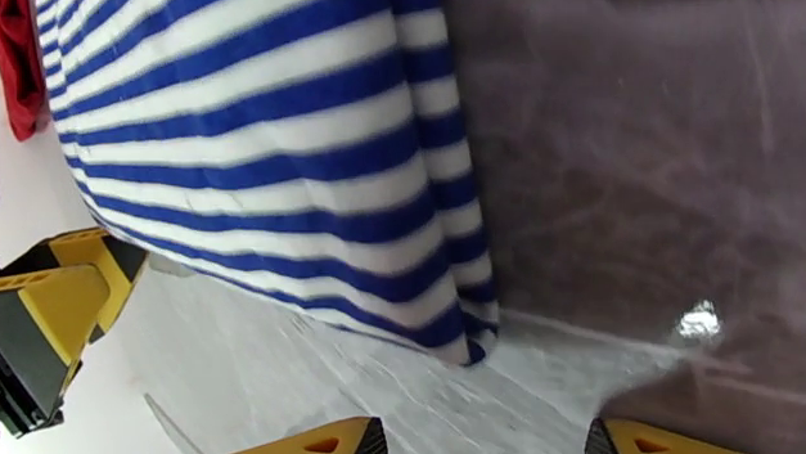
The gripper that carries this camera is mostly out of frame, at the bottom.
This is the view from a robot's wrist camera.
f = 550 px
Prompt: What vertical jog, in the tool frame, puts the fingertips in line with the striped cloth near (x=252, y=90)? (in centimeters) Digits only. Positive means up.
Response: 6.3

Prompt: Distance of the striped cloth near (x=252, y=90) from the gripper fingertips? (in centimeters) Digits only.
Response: 7.2

